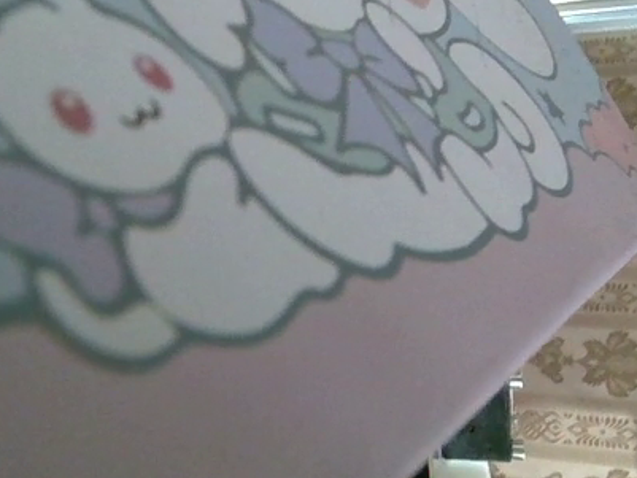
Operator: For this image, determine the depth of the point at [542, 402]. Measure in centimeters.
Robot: 67.1
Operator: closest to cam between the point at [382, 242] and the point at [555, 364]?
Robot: point at [382, 242]
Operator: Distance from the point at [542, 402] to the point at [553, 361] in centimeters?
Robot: 4.6
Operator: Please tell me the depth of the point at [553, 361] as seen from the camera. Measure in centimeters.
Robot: 67.8
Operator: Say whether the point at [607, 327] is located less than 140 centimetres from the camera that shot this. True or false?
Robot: true
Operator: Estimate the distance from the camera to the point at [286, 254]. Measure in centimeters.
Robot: 5.3
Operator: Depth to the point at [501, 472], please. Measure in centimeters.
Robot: 66.4
